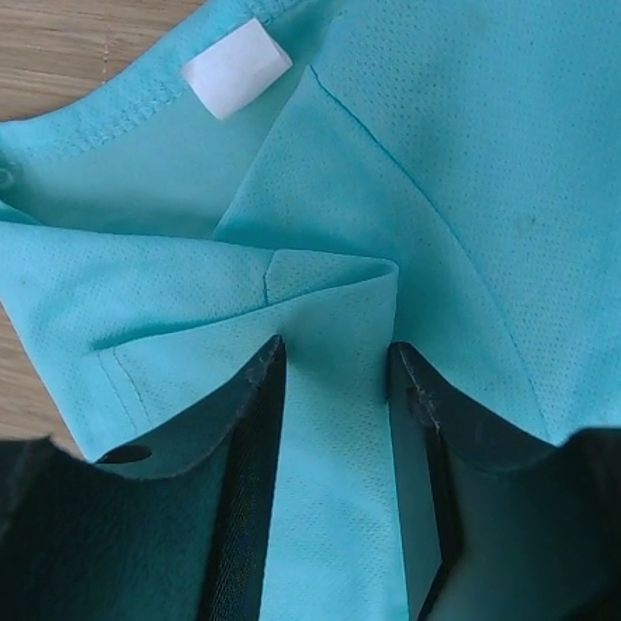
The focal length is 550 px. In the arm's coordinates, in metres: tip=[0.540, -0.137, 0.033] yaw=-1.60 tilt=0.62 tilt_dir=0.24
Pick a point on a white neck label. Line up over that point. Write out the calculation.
White neck label: at (236, 68)
Where the gripper would land: (340, 354)
Gap right in the picture ≈ -0.025 m
Gap up in the picture ≈ 0.072 m
Picture right, in the arm's axes = (cos(yaw), sin(yaw)) = (cos(-1.60), sin(-1.60)) = (-0.029, -1.000)
Picture up, in the arm's axes = (-sin(yaw), cos(yaw)) = (1.000, -0.029)
Move = gap right × picture right + gap up × picture up = -0.025 × (-0.029, -1.000) + 0.072 × (1.000, -0.029) = (0.073, 0.023) m
New position = tip + move = (0.540, -0.137) + (0.073, 0.023) = (0.613, -0.114) m
Distance to move = √(0.073² + 0.023²) = 0.077 m
Lined up before moving (within 0.02 m)? 0.077 ≥ 0.02, so no
